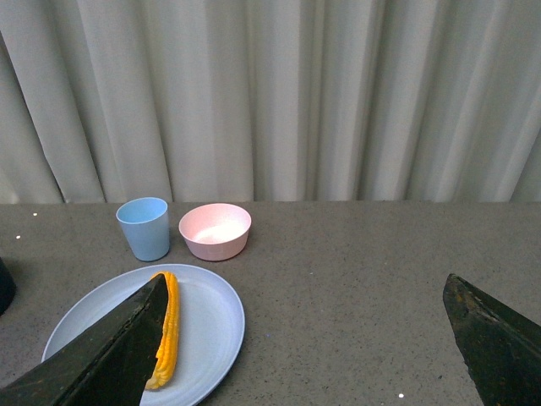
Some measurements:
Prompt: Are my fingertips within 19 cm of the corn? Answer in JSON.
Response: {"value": false}

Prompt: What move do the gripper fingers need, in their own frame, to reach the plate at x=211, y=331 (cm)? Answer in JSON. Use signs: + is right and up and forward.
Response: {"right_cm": -8.1, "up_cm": -26.7, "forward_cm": 20.2}

